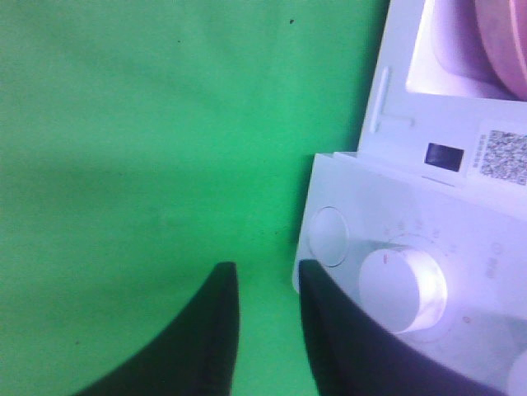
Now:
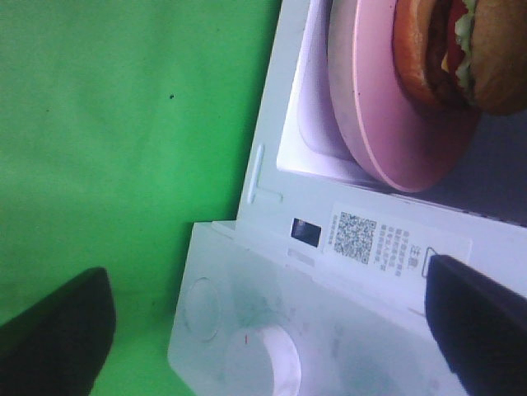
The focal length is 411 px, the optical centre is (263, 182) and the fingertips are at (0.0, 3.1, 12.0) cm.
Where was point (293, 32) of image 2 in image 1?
out of view
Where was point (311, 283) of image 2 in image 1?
[461, 204]
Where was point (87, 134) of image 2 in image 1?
[214, 63]
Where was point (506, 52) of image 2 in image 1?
out of view
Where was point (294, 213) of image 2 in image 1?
[429, 137]
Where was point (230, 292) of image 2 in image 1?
[360, 218]
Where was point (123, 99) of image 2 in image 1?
[245, 26]
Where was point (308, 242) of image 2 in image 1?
[446, 168]
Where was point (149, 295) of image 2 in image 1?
[271, 226]
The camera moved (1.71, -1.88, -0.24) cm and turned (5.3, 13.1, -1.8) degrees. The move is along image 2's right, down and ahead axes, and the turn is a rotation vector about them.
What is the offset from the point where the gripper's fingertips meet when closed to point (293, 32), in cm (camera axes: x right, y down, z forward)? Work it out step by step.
Same point in image 1: out of view, so can't triangulate
Depth by eye: about 26.1 cm
Right of the camera = (x - centre x) * depth / focal length = (293 - 263) * 26.1 / 411 = 1.9 cm
Down from the camera = (y - centre y) * depth / focal length = (32 - 182) * 26.1 / 411 = -9.5 cm
From the fingertips = (right, down, depth) - fingertips = (1.9, -9.5, 26.1) - (0.0, 3.1, 12.0) = (1.9, -12.6, 14.1) cm
Would closing now pinch that exact spot? no
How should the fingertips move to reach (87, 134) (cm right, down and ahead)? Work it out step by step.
Same point in image 1: (214, 63)
Lens distortion: small
Without the rotation = (214, 63) rotated by (-5.3, -13.1, 1.8) degrees = (120, 95)
Shift in y = 95 - 134 = -39 px
Pixels from centre = 95 - 182 = -87 px
Depth = (focal length * move down - pixels from centre * move ahead) / shift = (411 * (-1.88) - (-87) * (-0.24)) / (-39) = (-772.68 - 20.88) / (-39) = -793.56 / (-39) = 20.3 cm
Right of the camera = (x - centre x) * depth / focal length = (87 - 263) * 20.3 / 411 = -8.7 cm
Down from the camera = (y - centre y) * depth / focal length = (134 - 182) * 20.3 / 411 = -2.4 cm
From the fingertips = (right, down, depth) - fingertips = (-8.7, -2.4, 20.3) - (0.0, 3.1, 12.0) = (-8.7, -5.5, 8.3) cm
Would closing now pinch that exact spot? no
